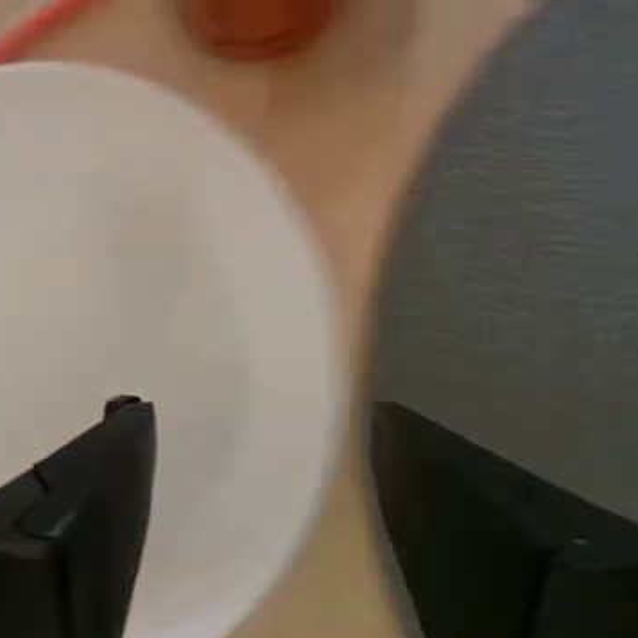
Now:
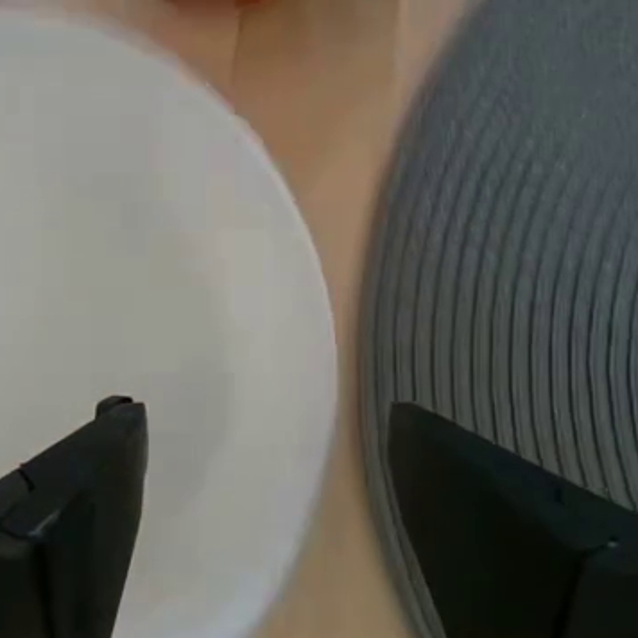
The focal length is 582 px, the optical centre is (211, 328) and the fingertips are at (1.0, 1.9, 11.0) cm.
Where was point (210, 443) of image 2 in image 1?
[224, 439]
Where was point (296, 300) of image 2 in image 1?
[306, 314]
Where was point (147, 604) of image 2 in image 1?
[163, 589]
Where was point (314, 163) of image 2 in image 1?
[333, 196]
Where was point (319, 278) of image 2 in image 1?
[330, 295]
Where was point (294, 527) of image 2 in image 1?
[299, 517]
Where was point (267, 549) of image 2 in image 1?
[275, 536]
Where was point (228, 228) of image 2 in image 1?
[248, 251]
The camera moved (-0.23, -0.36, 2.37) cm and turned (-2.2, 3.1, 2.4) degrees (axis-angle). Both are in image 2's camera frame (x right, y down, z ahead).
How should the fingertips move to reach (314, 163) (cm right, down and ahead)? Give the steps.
Match in image 1: (333, 196)
Lens distortion: small
Corrected for the turn = (333, 196) rotated by (2.2, -3.1, -2.4) degrees = (295, 169)
Disparity in x = 295 − 314 = -19 px
Pixels from centre = 295 − 211 = 84 px
Depth = (focal length × move right − pixels from centre × move ahead) ÷ disparity = (582 × (-0.23) − 84 × 2.37) ÷ (-19) = (-133.86 − 199.08) ÷ (-19) = -332.94 ÷ (-19) = 17.5 cm
Right of the camera = (x − centre x) × depth ÷ focal length = (314 − 211) × 17.5 ÷ 582 = 3.1 cm
Down from the camera = (y − centre y) × depth ÷ focal length = (163 − 328) × 17.5 ÷ 582 = -5.0 cm
Offset = (right, down, depth) − fingertips = (3.1, -5.0, 17.5) − (1.0, 1.9, 11.0) = (2.1, -6.9, 6.5) cm
Would closing now pinch that exact spot? no
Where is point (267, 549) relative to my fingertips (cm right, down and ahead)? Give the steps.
Match in image 1: (275, 536)
Lens distortion: small
Corrected for the turn = (275, 536) rotated by (2.2, -3.1, -2.4) degrees = (251, 508)
Disparity in y = 508 − 549 = -41 px
Pixels from centre = 508 − 328 = 180 px
Depth = (focal length × move down − pixels from centre × move ahead) ÷ disparity = (582 × (-0.36) − 180 × 2.37) ÷ (-41) = (-209.52 − 426.6) ÷ (-41) = -636.12 ÷ (-41) = 15.5 cm
Right of the camera = (x − centre x) × depth ÷ focal length = (267 − 211) × 15.5 ÷ 582 = 1.5 cm
Down from the camera = (y − centre y) × depth ÷ focal length = (549 − 328) × 15.5 ÷ 582 = 5.9 cm
Offset = (right, down, depth) − fingertips = (1.5, 5.9, 15.5) − (1.0, 1.9, 11.0) = (0.5, 4.0, 4.5) cm
Would closing now pinch that exact spot? no
